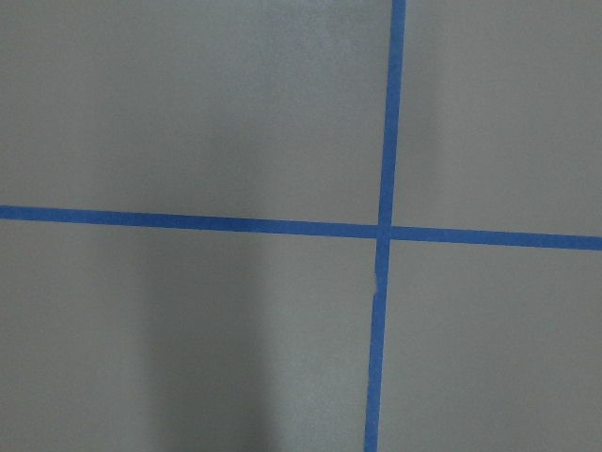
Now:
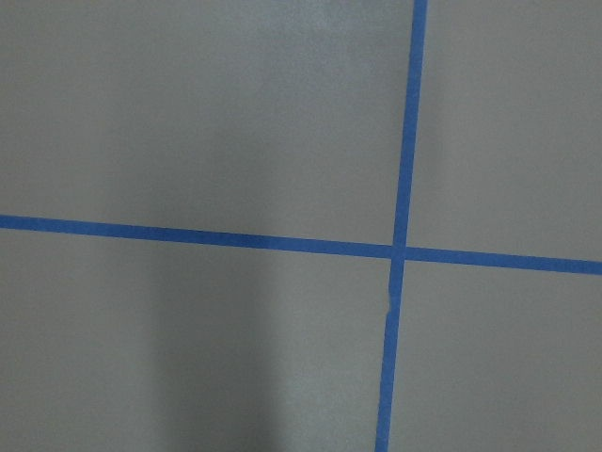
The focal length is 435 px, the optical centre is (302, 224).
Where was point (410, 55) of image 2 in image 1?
[391, 29]
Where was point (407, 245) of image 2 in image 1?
[393, 224]
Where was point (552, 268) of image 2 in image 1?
[540, 244]
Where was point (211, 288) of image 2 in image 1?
[194, 273]
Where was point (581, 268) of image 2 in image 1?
[570, 244]
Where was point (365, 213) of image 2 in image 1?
[349, 192]
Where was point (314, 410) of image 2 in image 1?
[302, 394]
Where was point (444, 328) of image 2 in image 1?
[432, 307]
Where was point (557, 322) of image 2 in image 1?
[546, 299]
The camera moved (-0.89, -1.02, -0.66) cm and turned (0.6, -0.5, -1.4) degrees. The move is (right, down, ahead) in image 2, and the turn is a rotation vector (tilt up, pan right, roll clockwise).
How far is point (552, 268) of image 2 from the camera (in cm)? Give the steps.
Same point in image 1: (540, 244)
Lens distortion: small
Corrected for the turn = (540, 244) rotated by (-0.6, 0.5, 1.4) degrees = (544, 255)
Parallax in y = 255 − 268 = -13 px
Pixels from centre = 255 − 224 = 31 px
Depth = (focal length × move down − pixels from centre × move ahead) ÷ parallax = (435 × (-1.02) − 31 × (-0.66)) ÷ (-13) = (-443.7 − (-20.46)) ÷ (-13) = -423.24 ÷ (-13) = 32.6 cm
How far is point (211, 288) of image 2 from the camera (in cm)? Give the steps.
Same point in image 1: (194, 273)
Lens distortion: small
Corrected for the turn = (194, 273) rotated by (-0.6, 0.5, 1.4) degrees = (197, 275)
Parallax in x = 197 − 211 = -14 px
Pixels from centre = 197 − 302 = -105 px
Depth = (focal length × move right − pixels from centre × move ahead) ÷ parallax = (435 × (-0.89) − (-105) × (-0.66)) ÷ (-14) = (-387.15 − 69.3) ÷ (-14) = -456.45 ÷ (-14) = 32.6 cm
